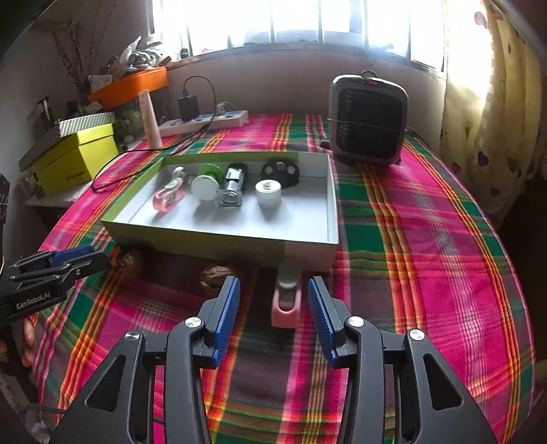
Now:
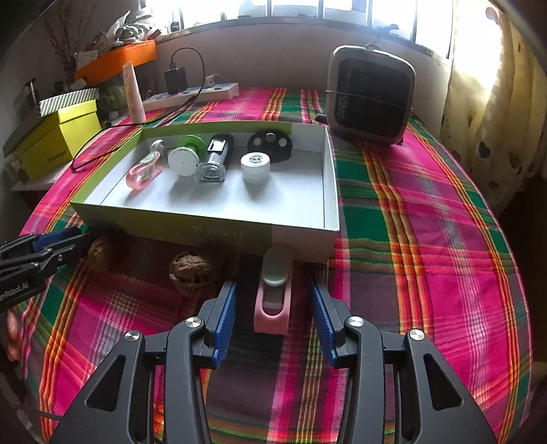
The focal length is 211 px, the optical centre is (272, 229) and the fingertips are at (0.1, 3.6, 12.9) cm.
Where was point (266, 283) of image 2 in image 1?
[281, 286]
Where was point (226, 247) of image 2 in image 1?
[246, 260]
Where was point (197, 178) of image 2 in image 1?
[218, 202]
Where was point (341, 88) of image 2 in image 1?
[341, 116]
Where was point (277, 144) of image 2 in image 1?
[286, 172]
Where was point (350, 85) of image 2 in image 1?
[349, 113]
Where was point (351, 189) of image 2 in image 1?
[352, 208]
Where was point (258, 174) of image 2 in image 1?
[271, 199]
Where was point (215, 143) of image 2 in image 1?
[232, 172]
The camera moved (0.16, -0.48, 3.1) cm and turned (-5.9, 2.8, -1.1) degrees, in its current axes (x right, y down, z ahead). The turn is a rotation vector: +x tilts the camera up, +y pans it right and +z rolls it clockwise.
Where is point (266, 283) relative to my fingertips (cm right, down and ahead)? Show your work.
In image 1: (281, 286)
Lens distortion: small
With the camera's turn undone = (281, 286) rotated by (5.9, -2.8, 1.1) degrees = (270, 263)
Parallax in y = 263 - 283 = -20 px
Pixels from centre = 263 - 229 = 34 px
Depth = (focal length * move down - pixels from centre * move ahead) / parallax = (211 * (-0.48) - 34 * 3.1) / (-20) = (-101.28 - 105.4) / (-20) = -206.68 / (-20) = 10.3 cm
Right of the camera = (x - centre x) * depth / focal length = (266 - 272) * 10.3 / 211 = -0.3 cm
Down from the camera = (y - centre y) * depth / focal length = (283 - 229) * 10.3 / 211 = 2.6 cm
Offset = (right, down, depth) - fingertips = (-0.3, 2.6, 10.3) - (0.1, 3.6, 12.9) = (-0.4, -1.0, -2.6) cm
Between the fingers? maybe
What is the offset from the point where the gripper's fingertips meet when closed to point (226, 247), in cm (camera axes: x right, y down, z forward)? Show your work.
In image 1: (246, 260)
Lens distortion: small
With the camera's turn undone = (246, 260) rotated by (5.9, -2.8, 1.1) degrees = (235, 238)
Parallax in x = 235 - 226 = 9 px, too small to triangulate
Depth by eye: about 13.8 cm
Right of the camera = (x - centre x) * depth / focal length = (226 - 272) * 13.8 / 211 = -3.0 cm
Down from the camera = (y - centre y) * depth / focal length = (247 - 229) * 13.8 / 211 = 1.2 cm
Offset = (right, down, depth) - fingertips = (-3.0, 1.2, 13.8) - (0.1, 3.6, 12.9) = (-3.1, -2.4, 0.9) cm
Between the fingers? no
